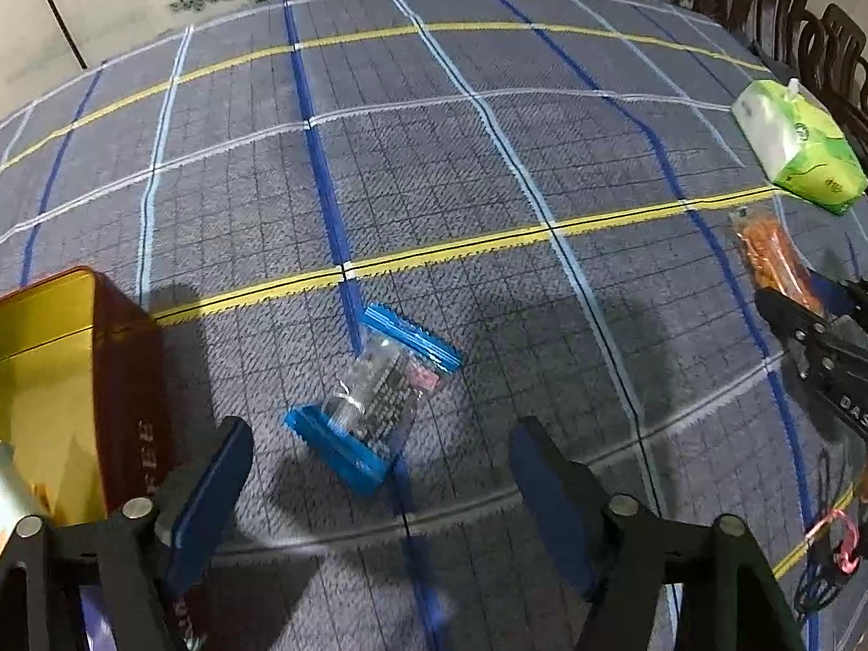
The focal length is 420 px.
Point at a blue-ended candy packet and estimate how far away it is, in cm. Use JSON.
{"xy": [359, 431], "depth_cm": 13.9}
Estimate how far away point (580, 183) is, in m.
0.20
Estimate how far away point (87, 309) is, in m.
0.16
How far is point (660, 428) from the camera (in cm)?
14.7
